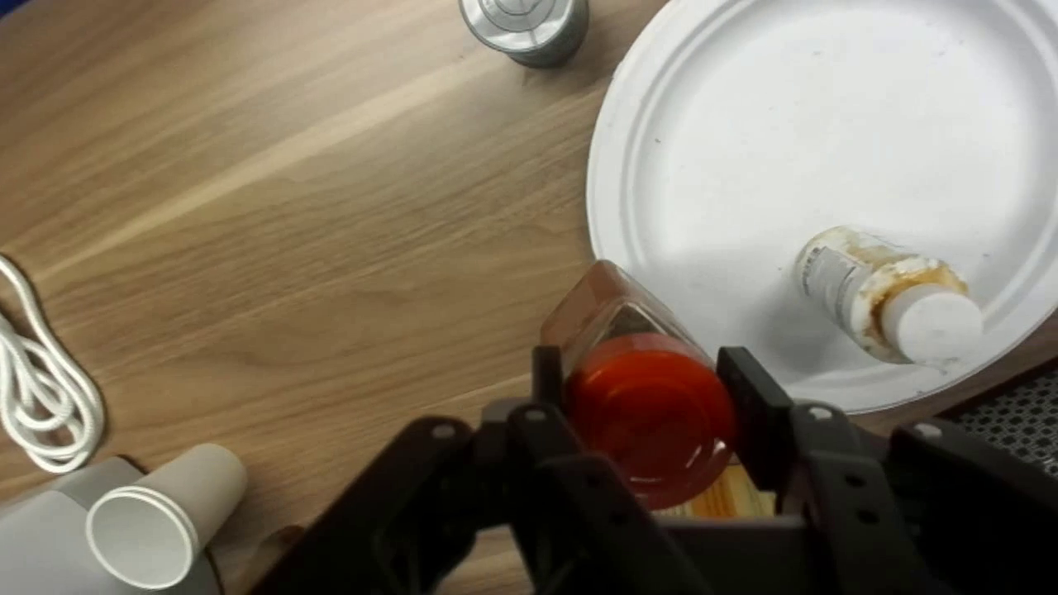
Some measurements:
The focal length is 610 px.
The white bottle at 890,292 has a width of 4.0cm.
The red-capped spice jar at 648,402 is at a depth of 14.8cm.
